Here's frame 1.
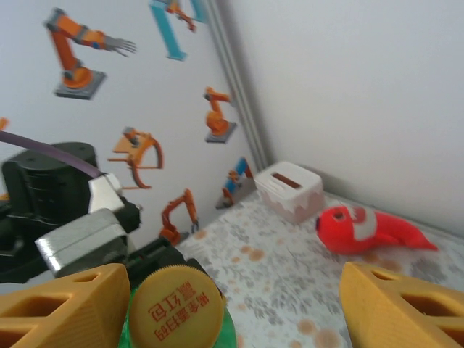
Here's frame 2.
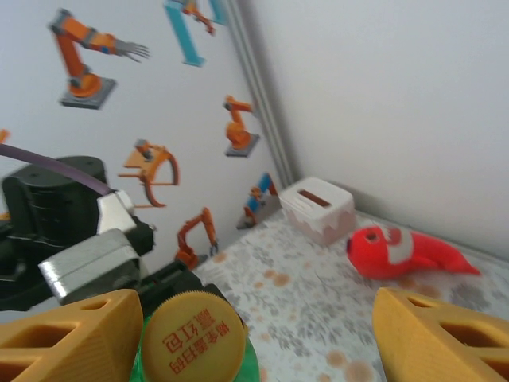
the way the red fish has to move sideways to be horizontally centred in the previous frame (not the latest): left.
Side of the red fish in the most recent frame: right.
